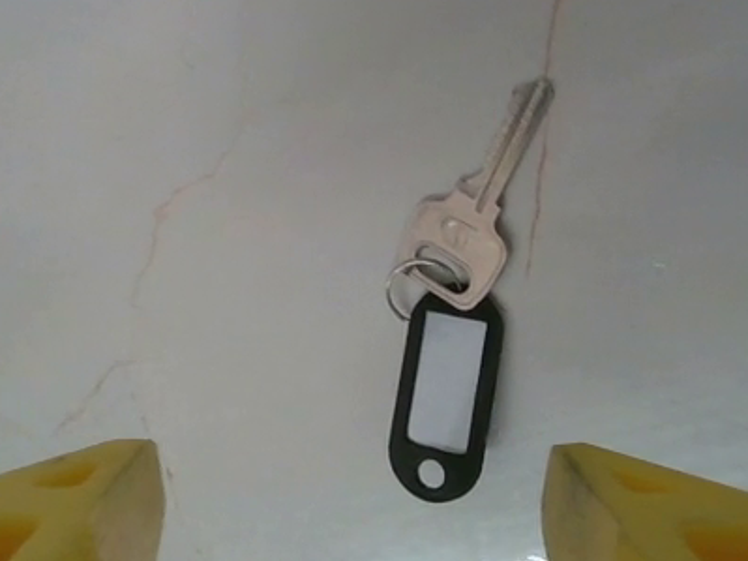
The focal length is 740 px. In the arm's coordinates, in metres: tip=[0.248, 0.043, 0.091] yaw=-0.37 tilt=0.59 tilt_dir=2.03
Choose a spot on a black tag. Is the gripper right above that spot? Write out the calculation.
Black tag: at (447, 394)
Where the gripper would land: (503, 341)
Gap right in the image: about -0.011 m
Gap up in the image: about -0.013 m
Image right, in the arm's axes = (cos(yaw), sin(yaw)) = (cos(-0.37), sin(-0.37)) = (0.932, -0.362)
Image up, in the arm's axes = (-sin(yaw), cos(yaw)) = (0.362, 0.932)
Move = gap right * image right + gap up * image up = -0.011 * (0.932, -0.362) + (-0.013) * (0.362, 0.932) = (-0.015, -0.008) m
Goal = tip + move = (0.248, 0.043) + (-0.015, -0.008) = (0.233, 0.035) m
Length of the move = sqrt((-0.015)^2 + (-0.008)^2) = 0.017 m
Lined up (within 0.02 m)? 0.017 < 0.02, so yes
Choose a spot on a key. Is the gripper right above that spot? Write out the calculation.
Key: at (469, 214)
Where the gripper would land: (503, 341)
Gap right in the image: about -0.009 m
Gap up in the image: about 0.028 m
Image right, in the arm's axes = (cos(yaw), sin(yaw)) = (cos(-0.37), sin(-0.37)) = (0.932, -0.362)
Image up, in the arm's axes = (-sin(yaw), cos(yaw)) = (0.362, 0.932)
Move = gap right * image right + gap up * image up = -0.009 * (0.932, -0.362) + 0.028 * (0.362, 0.932) = (0.002, 0.029) m
Goal = tip + move = (0.248, 0.043) + (0.002, 0.029) = (0.250, 0.072) m
Length of the move = sqrt(0.002^2 + 0.029^2) = 0.029 m
Lined up (within 0.02 m)? 0.029 >= 0.02, so no
